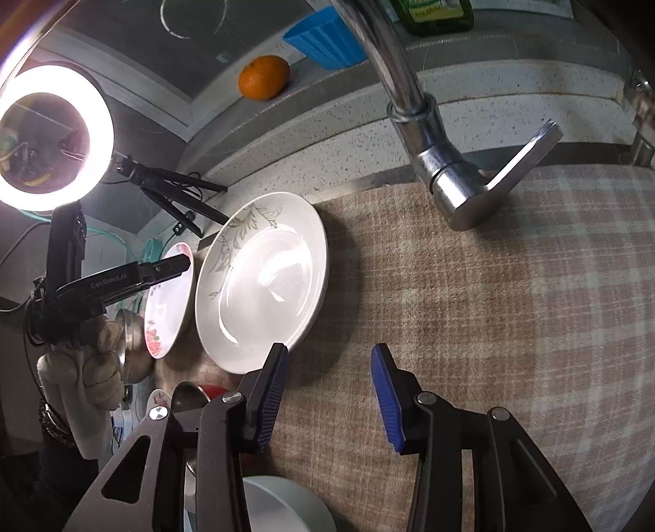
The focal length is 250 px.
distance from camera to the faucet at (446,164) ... 5.5 in
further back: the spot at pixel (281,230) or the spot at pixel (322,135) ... the spot at pixel (322,135)
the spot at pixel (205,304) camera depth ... 10.6 in
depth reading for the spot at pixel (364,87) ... 9.2 in
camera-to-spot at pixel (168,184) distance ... 11.8 in
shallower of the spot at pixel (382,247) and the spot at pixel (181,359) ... the spot at pixel (382,247)
